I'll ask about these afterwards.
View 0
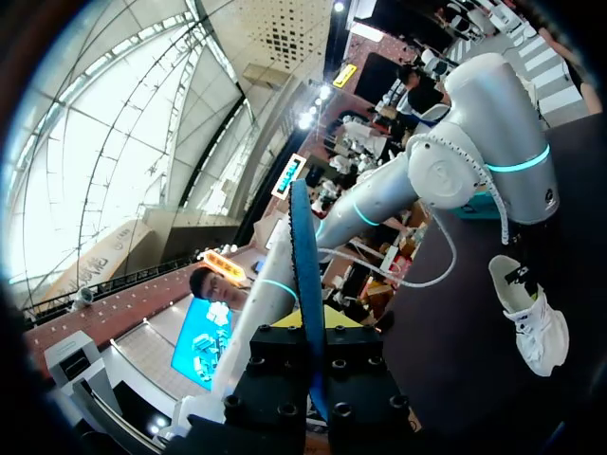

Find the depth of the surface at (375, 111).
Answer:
It's about 5.22 m away.
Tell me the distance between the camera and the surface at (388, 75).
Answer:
It's roughly 4.22 m from the lens.
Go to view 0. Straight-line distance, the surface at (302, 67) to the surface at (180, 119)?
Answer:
Around 3.86 m.
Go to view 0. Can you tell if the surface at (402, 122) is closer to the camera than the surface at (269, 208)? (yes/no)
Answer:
yes
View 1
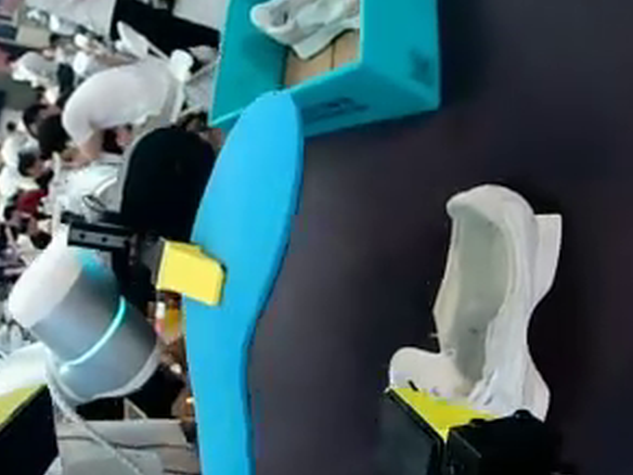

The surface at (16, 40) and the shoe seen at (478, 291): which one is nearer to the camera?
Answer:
The nearer one is the shoe seen at (478, 291).
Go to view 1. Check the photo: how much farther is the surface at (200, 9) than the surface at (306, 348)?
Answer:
Estimated 2.82 m.
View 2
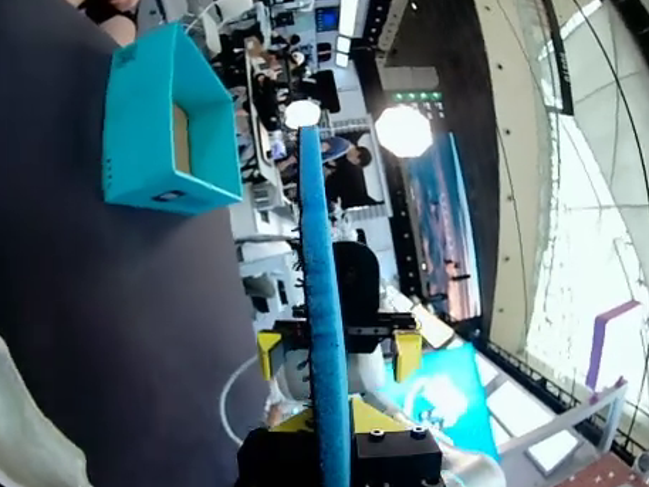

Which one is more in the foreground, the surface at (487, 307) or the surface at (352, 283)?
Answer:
Should be the surface at (352, 283).
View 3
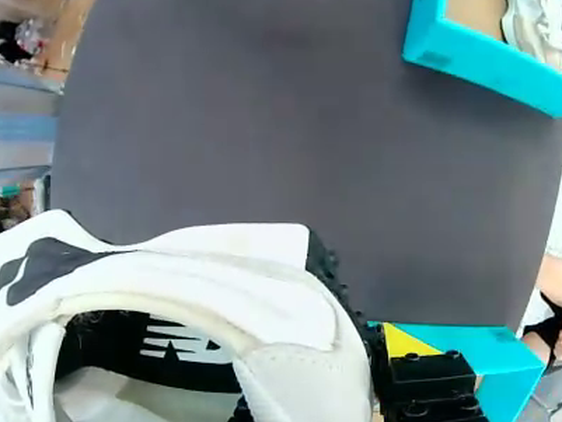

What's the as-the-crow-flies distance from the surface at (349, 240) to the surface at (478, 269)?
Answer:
Best guess: 0.22 m.
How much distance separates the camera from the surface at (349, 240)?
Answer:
The depth is 0.41 m.
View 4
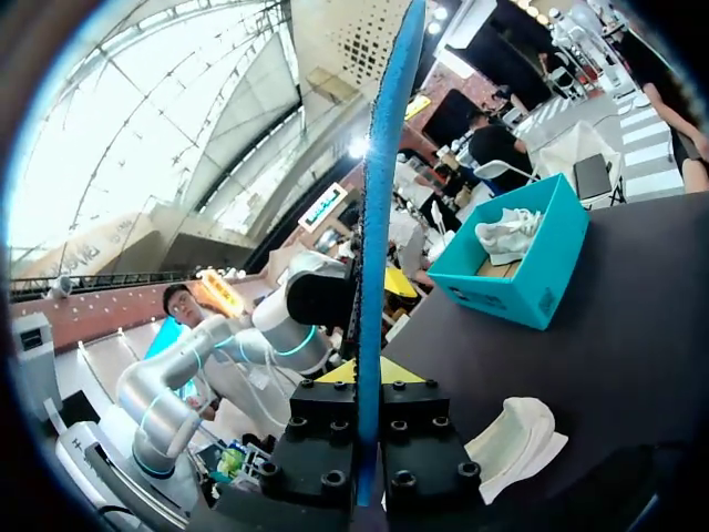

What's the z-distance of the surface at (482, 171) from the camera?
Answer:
I'd estimate 1.67 m.
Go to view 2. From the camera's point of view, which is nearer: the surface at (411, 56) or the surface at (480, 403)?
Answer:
The surface at (480, 403) is nearer the lens.
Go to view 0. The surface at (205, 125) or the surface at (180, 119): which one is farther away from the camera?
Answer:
I'd go with the surface at (205, 125).
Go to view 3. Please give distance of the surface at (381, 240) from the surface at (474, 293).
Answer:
approx 0.19 m
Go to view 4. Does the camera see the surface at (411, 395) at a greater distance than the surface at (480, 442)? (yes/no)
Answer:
no
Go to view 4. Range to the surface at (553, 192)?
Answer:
Looks like 0.38 m.
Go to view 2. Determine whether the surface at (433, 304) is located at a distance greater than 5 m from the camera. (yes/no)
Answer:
yes
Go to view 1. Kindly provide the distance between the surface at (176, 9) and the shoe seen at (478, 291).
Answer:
Somewhere around 4.58 m.
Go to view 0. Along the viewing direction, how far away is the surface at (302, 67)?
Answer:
It's about 4.57 m away.
